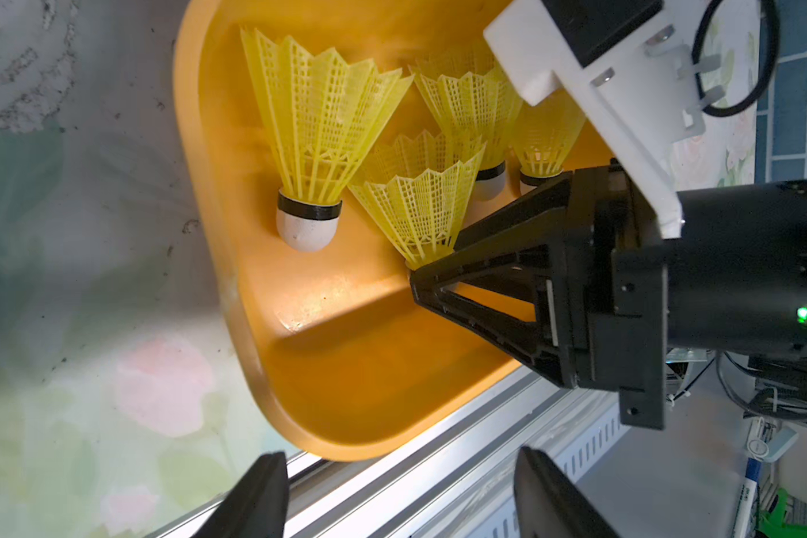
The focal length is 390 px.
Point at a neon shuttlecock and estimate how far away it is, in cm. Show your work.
Pixel: (326, 102)
Endpoints: (277, 227), (328, 49)
Span in pixels = √((328 - 277)² + (227 - 49)²) = 185 px
Real span ≈ 6.8 cm
Depth = focal length · real span / span in pixels = 390 · 6.8 / 185 = 14.3 cm
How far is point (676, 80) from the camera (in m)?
0.128
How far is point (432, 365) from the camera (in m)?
0.182
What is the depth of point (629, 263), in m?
0.126
